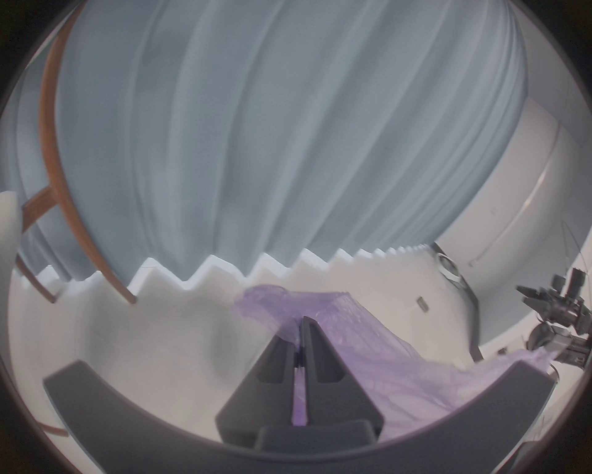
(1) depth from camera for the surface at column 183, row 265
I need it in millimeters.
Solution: ~370 mm
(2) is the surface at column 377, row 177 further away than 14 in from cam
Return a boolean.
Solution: True
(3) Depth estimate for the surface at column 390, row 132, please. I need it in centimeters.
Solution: ~38.0 cm
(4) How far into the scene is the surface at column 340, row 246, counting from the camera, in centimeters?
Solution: ~64.2 cm
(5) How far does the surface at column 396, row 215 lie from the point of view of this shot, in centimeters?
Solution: ~73.1 cm
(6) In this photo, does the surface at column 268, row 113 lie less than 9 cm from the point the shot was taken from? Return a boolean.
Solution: False
